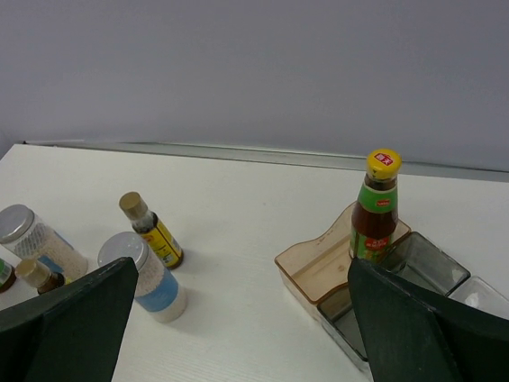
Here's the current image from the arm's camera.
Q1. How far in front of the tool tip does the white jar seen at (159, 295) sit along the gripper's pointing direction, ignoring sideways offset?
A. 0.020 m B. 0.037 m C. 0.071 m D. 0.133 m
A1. D

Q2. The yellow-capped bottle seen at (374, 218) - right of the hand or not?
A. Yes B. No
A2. A

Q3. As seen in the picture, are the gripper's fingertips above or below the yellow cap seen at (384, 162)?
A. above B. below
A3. B

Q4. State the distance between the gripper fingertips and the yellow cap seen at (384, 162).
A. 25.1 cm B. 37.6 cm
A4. A

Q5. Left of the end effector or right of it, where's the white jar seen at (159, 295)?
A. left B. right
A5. A

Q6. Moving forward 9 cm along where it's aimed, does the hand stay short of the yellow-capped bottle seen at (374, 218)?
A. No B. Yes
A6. B

